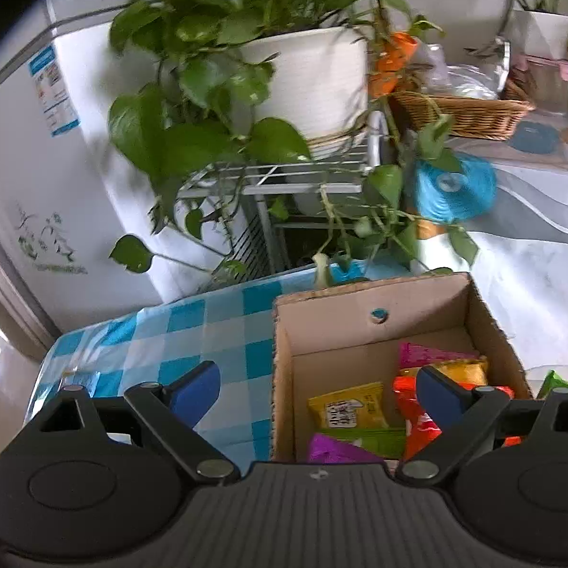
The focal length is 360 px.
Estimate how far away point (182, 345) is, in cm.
42.1
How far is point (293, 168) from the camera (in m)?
0.396
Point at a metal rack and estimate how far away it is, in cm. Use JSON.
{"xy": [352, 162], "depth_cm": 37.1}
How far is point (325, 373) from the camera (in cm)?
33.9
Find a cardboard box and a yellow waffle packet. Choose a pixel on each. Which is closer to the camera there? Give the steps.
Cardboard box: at (330, 344), depth ≈ 35.4 cm
Yellow waffle packet: at (354, 407), depth ≈ 28.9 cm
Depths: 28.9 < 35.4
Answer: yellow waffle packet
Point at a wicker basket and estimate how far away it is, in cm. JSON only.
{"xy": [476, 118], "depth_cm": 39.4}
